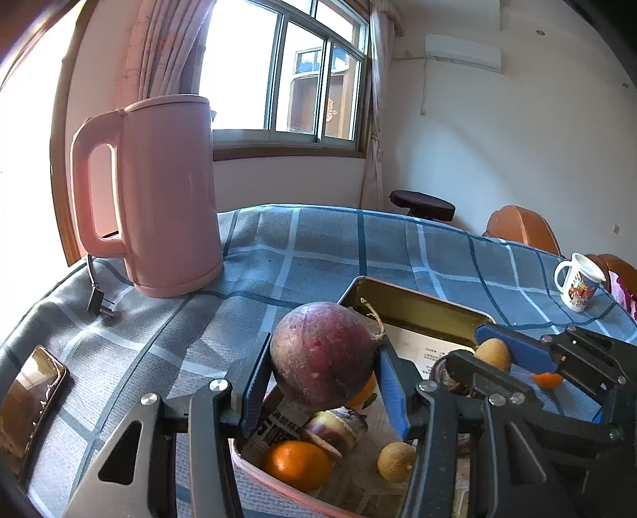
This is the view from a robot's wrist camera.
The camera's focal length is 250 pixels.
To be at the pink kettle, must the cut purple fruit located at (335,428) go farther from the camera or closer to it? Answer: Farther.
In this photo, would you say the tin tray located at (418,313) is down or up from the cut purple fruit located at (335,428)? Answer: Up.
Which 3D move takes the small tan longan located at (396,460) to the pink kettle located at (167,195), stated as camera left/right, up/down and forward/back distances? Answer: Left by 20.6 centimetres; up by 19.1 centimetres; forward by 10.8 centimetres.
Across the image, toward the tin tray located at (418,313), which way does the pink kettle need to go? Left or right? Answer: Right.
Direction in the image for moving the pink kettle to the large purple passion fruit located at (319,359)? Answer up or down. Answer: Down.
